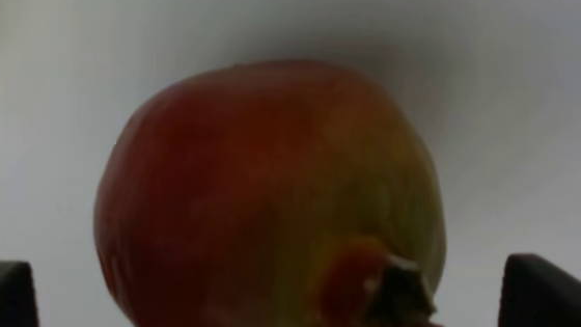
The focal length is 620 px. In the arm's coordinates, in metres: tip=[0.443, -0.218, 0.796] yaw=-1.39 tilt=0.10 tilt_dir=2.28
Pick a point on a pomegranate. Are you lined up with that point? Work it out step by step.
Pomegranate: at (270, 211)
Where the gripper would land: (271, 292)
Offset right in the picture ≈ 0.000 m
Offset up in the picture ≈ 0.020 m
Picture right, in the arm's axes = (cos(yaw), sin(yaw)) = (cos(-1.39), sin(-1.39)) = (0.180, -0.984)
Picture up, in the arm's axes = (-sin(yaw), cos(yaw)) = (0.984, 0.180)
Move = offset right × picture right + offset up × picture up = 0.000 × (0.180, -0.984) + 0.020 × (0.984, 0.180) = (0.020, 0.004) m
New position = tip + move = (0.443, -0.218) + (0.020, 0.004) = (0.463, -0.214) m
Distance to move = √(0.020² + 0.004²) = 0.02040 m
Lined up (within 0.02 m)? 0.02040 ≥ 0.02, so no
